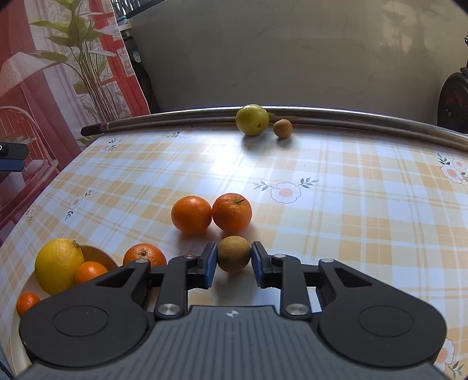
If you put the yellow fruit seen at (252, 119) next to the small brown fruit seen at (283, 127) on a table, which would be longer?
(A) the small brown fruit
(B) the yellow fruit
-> (B) the yellow fruit
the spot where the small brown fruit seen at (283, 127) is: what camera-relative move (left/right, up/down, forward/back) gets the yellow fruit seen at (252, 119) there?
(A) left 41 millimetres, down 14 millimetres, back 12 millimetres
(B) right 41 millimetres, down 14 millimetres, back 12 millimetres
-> (B) right 41 millimetres, down 14 millimetres, back 12 millimetres
